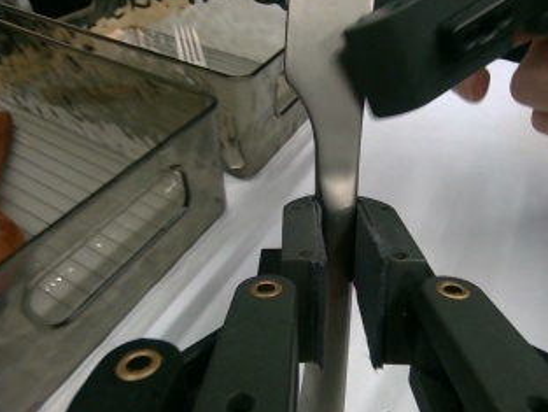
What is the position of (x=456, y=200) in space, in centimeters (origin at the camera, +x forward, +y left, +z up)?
(25.1, -12.5, 0.4)

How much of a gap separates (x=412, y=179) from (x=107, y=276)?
20.1cm

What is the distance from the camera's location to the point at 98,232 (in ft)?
0.507

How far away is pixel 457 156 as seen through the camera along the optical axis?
0.923 feet

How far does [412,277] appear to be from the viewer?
7.2 centimetres

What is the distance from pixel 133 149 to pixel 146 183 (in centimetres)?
11.8

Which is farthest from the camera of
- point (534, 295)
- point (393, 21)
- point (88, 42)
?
point (88, 42)

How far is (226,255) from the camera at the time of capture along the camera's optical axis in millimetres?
220

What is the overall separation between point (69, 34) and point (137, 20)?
0.660 feet

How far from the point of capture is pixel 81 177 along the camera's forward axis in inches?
10.32

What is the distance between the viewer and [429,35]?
82 mm

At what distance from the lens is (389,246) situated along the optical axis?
7.7 cm

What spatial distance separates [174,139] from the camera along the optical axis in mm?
170

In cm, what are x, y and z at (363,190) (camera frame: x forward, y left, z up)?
(25.8, -6.2, 1.1)

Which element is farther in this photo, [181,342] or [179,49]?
[179,49]

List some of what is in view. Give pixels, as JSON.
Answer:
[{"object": "flat metal utensil", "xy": [328, 127]}]

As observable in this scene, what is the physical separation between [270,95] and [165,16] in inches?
9.45
